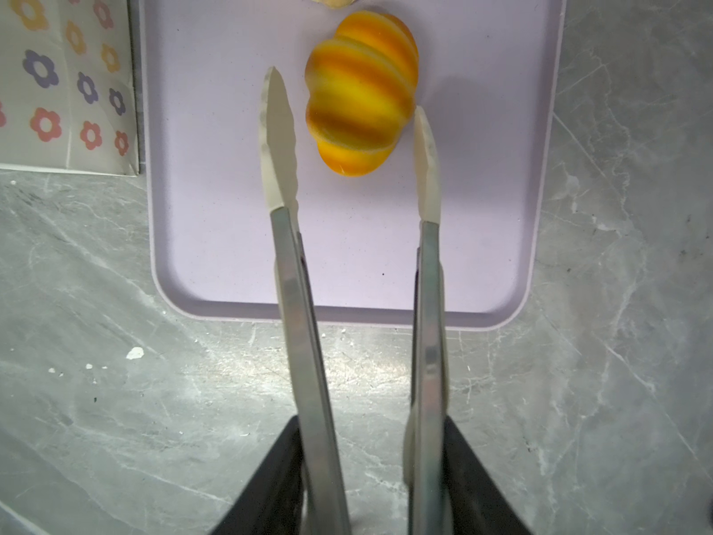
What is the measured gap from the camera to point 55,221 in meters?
0.221

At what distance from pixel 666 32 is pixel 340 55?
0.240 metres

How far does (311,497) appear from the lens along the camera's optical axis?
0.073 metres

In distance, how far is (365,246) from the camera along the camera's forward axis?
0.725 ft

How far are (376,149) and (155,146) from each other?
5.90 inches

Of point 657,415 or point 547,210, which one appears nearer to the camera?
point 547,210

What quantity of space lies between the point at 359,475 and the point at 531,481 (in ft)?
0.483

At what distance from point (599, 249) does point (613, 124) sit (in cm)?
8.7

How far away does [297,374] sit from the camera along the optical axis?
80 mm

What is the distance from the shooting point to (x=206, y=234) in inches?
8.64

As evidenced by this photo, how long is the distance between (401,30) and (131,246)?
0.745 ft

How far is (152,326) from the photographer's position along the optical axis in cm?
23.3

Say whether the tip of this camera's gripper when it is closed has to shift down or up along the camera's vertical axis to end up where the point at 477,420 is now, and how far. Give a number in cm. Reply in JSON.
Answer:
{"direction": "down", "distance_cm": 7.0}

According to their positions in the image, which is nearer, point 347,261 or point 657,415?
point 347,261

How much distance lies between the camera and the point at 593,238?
224 millimetres

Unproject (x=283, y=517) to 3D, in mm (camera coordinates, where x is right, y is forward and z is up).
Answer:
(-17, 72, -54)

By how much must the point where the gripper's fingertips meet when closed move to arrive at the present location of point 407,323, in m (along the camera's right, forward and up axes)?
(0.036, 0.130, 0.009)

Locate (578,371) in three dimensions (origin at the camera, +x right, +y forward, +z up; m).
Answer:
(0.182, 0.240, -0.079)

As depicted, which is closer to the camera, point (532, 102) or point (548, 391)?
point (532, 102)

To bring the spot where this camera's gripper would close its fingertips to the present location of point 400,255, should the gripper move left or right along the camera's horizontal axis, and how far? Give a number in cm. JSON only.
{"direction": "right", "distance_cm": 3.0}

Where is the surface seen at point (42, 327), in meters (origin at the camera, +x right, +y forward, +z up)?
(-0.231, 0.233, -0.041)

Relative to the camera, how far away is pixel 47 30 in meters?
0.145

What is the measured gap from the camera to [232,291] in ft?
0.743

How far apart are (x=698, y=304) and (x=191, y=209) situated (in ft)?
1.311

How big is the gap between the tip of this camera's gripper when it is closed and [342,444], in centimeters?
17.7
